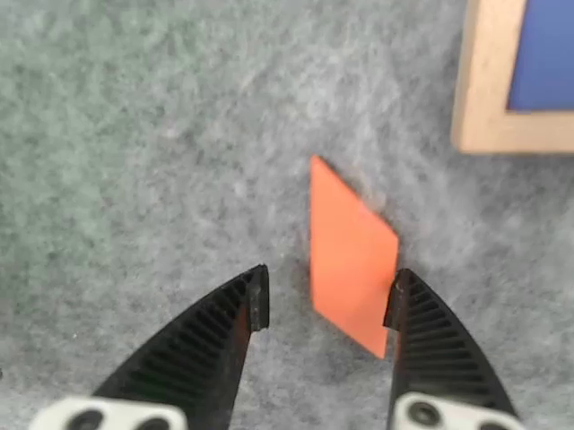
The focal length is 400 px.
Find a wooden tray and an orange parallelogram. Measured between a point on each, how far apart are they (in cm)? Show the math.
Wooden tray: pixel (484, 90), depth ≈ 9.7 cm
Orange parallelogram: pixel (352, 255), depth ≈ 12.2 cm
Gap in the image plane ≈ 5.1 cm
Depth gap = 12.2 - 9.7 = 2.5 cm
Distance = √(gap in the image plane² + depth gap²) = √(5.1² + 2.5²) = 5.7 cm
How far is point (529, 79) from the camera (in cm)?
9.5
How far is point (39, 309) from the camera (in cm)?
14.7
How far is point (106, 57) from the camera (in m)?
0.107
